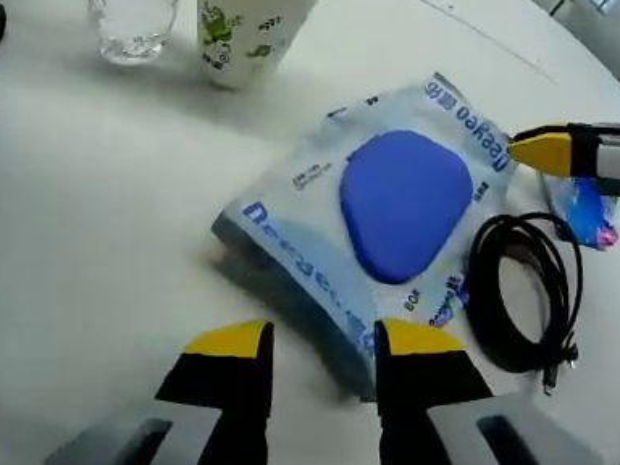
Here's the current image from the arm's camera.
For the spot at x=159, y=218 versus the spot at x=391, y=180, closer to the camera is the spot at x=159, y=218.
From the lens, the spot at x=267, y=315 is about 14.6 cm away.
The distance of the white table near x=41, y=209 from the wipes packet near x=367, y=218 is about 16.3 cm.
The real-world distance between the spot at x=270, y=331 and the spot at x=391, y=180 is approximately 11.7 cm.
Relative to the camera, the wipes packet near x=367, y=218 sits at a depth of 17.1 cm.
